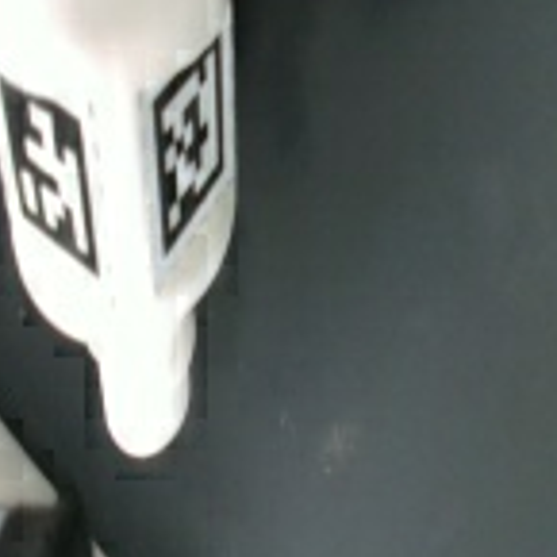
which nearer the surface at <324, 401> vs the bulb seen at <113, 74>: The bulb seen at <113, 74>.
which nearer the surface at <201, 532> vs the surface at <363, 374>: The surface at <363, 374>.
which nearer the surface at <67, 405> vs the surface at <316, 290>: The surface at <316, 290>.
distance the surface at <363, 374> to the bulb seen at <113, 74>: 3.4 inches.
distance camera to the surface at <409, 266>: 6.0 inches.
